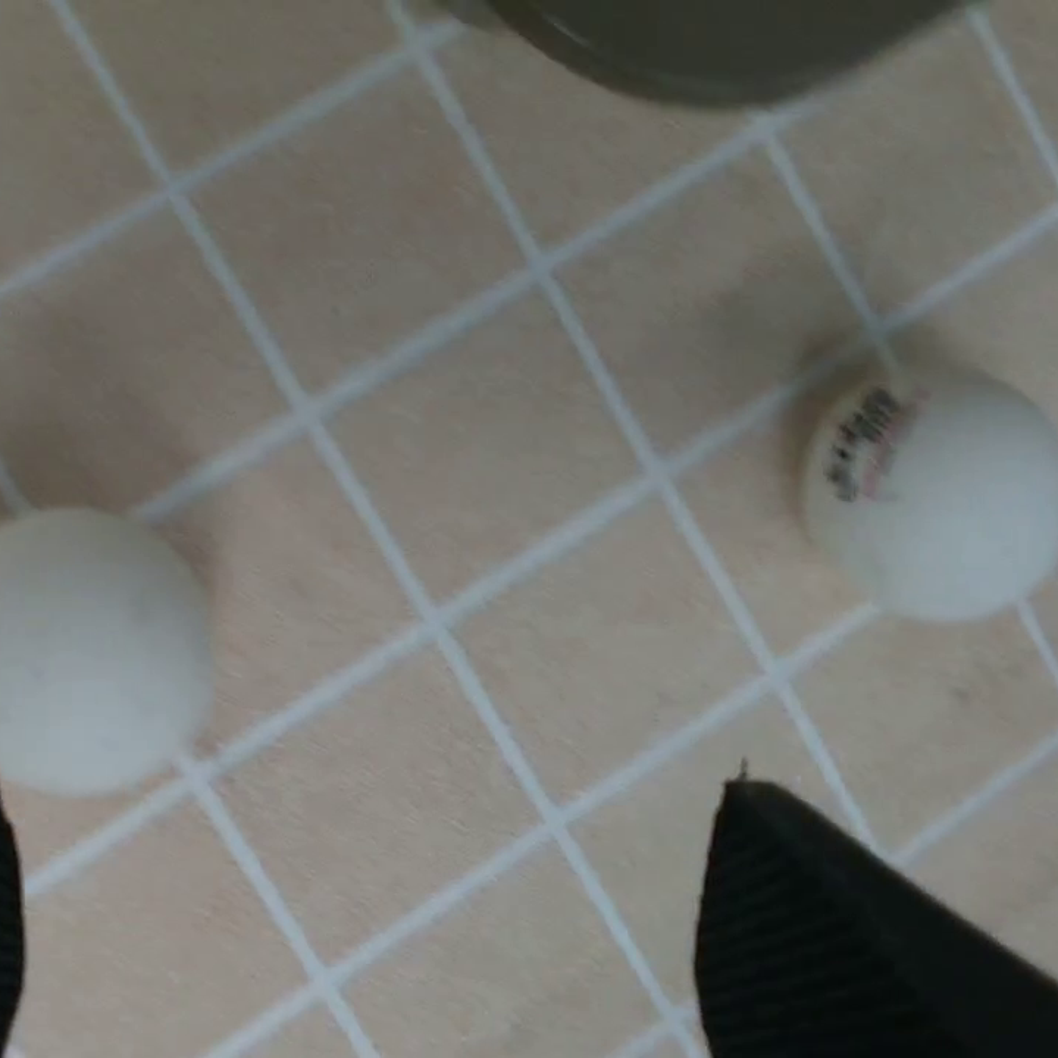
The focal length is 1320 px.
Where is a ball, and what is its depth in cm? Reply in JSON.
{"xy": [69, 653], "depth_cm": 17.3}
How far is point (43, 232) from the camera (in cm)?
20.6
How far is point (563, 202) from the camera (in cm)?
22.3
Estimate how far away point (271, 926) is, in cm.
21.6
